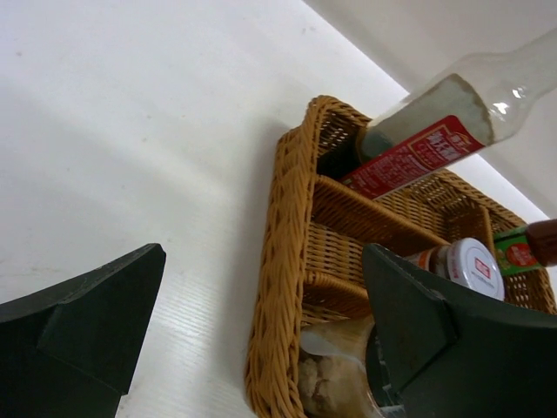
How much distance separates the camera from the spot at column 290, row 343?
0.211 meters

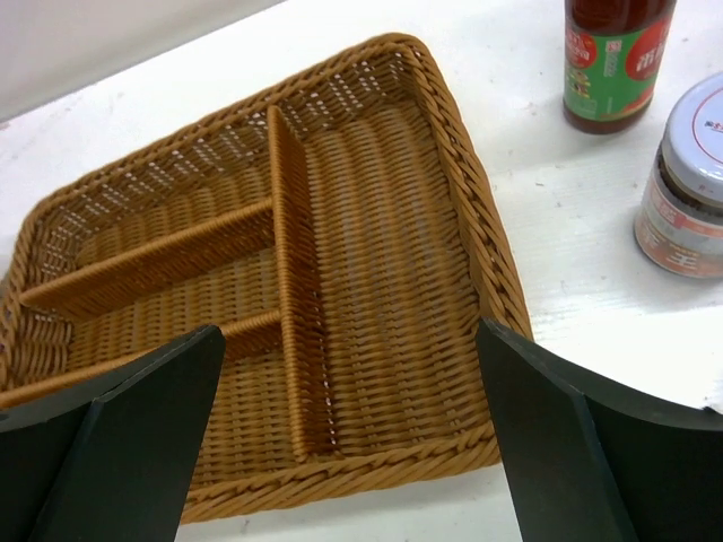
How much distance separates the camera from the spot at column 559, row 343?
0.258 meters

